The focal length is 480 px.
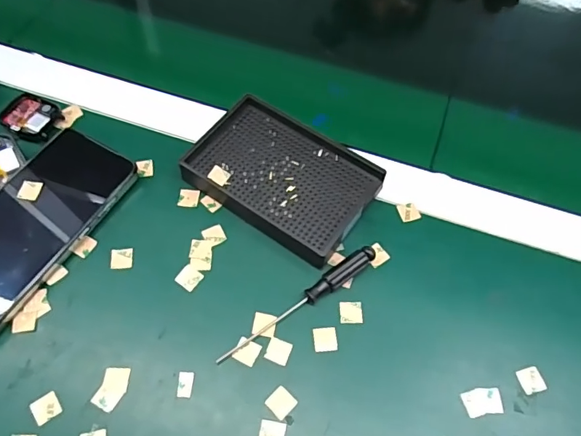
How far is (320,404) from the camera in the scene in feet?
1.011

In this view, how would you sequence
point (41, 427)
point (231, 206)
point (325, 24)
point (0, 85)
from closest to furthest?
1. point (41, 427)
2. point (231, 206)
3. point (0, 85)
4. point (325, 24)

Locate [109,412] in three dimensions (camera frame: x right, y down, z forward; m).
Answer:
(-0.114, 0.123, 0.301)

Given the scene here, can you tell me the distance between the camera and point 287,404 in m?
0.306

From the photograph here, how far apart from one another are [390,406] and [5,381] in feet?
0.817

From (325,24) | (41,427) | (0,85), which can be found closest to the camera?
(41,427)

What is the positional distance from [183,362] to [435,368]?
169mm

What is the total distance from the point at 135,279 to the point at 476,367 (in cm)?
24.6

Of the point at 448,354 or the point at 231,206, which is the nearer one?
the point at 448,354

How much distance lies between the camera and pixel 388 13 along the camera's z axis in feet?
3.570

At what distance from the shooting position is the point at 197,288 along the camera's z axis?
0.342 metres

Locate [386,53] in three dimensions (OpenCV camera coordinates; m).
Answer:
(0.230, -0.396, 1.146)

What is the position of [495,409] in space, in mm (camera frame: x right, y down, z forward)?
(133, 124, 309)

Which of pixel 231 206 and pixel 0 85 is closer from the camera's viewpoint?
pixel 231 206

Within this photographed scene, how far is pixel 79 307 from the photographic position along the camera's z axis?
33.3 cm

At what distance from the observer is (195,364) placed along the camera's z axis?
0.316m

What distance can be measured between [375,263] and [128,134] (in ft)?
0.763

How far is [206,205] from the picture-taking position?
0.374 m

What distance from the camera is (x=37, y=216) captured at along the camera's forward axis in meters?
0.351

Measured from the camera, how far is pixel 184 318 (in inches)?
13.05

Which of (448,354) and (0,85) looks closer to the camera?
(448,354)

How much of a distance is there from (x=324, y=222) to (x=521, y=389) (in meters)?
0.173

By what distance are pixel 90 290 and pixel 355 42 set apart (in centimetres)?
97.8
